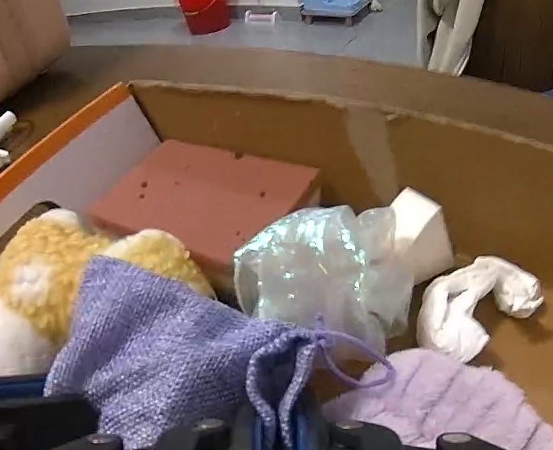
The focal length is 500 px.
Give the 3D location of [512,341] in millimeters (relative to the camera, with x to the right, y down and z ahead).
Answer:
(101, 47, 189)

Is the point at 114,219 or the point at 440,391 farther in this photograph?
the point at 114,219

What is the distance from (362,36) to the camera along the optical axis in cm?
237.9

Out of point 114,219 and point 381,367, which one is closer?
point 381,367

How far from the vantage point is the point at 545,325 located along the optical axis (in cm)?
19.1

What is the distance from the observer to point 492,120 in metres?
0.318

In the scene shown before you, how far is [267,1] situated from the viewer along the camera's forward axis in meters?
2.642

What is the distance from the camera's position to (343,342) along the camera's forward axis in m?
0.141

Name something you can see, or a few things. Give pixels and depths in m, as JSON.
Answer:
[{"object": "plush toy", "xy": [39, 271], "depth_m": 0.182}, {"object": "cardboard box", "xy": [526, 197], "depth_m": 0.188}]

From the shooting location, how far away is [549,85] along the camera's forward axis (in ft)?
2.465

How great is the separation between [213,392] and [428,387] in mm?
66

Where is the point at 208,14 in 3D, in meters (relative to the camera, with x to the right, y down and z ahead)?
(-0.373, -1.192, 2.592)

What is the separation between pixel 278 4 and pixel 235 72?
8.124ft

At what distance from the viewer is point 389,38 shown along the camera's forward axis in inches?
91.78

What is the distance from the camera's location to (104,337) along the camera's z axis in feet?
0.474

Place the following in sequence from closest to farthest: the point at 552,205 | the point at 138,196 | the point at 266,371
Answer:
the point at 266,371 → the point at 552,205 → the point at 138,196

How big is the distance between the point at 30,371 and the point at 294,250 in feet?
0.360

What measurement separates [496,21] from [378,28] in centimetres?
184.4
